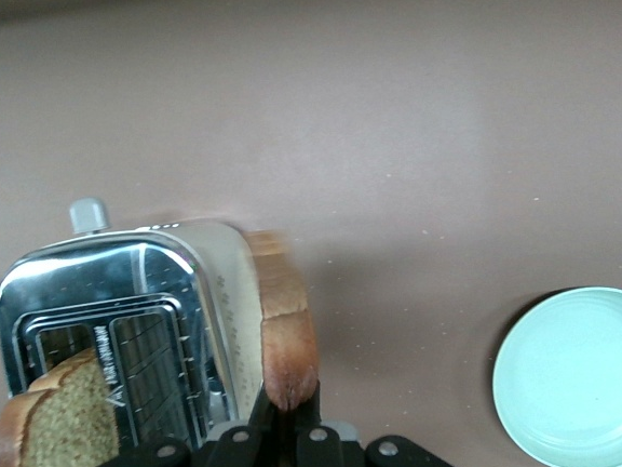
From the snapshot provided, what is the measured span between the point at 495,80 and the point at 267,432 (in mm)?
425

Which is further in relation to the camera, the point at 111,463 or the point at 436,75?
the point at 436,75

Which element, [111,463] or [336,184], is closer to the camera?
[111,463]

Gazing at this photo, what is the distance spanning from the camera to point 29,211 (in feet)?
1.520

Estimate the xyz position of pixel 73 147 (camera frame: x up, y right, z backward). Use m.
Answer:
(0.093, -0.257, -0.456)

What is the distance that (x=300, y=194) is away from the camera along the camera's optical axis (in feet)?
1.466

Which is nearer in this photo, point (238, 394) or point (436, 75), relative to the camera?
point (238, 394)

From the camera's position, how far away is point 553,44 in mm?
424

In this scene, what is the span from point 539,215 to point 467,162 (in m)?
0.095

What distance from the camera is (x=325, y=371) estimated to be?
1.503 feet

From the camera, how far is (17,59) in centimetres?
45.3

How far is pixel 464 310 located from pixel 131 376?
1.086 feet

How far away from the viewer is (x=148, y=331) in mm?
318

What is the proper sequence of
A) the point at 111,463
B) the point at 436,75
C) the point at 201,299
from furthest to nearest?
the point at 436,75 → the point at 201,299 → the point at 111,463

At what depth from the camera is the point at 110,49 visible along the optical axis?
0.447 metres

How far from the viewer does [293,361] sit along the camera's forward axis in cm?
13.4

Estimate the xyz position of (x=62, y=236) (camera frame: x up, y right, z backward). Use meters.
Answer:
(-0.003, -0.275, -0.463)

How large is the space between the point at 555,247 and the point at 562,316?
2.89 inches

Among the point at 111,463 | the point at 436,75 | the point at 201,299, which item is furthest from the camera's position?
the point at 436,75

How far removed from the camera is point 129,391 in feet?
0.929

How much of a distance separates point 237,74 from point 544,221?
0.358 meters

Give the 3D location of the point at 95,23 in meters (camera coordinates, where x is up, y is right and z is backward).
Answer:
(0.222, -0.227, -0.446)

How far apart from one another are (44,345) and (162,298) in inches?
3.73
